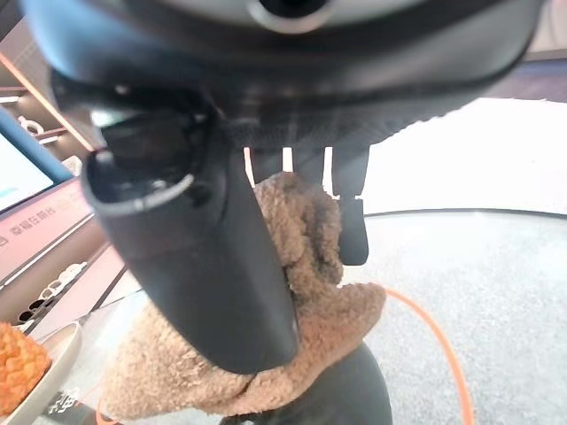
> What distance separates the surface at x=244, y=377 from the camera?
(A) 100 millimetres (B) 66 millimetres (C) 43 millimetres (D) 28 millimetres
A
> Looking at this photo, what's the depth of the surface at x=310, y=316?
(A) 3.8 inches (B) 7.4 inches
A
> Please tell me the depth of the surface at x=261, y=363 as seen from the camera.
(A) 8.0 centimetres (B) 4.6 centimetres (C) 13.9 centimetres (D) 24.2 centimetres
A
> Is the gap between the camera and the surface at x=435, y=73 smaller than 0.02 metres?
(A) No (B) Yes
A
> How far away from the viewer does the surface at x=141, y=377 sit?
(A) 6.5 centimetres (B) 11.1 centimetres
B
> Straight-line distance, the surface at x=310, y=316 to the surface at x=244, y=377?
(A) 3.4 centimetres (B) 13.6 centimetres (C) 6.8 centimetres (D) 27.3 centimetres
A
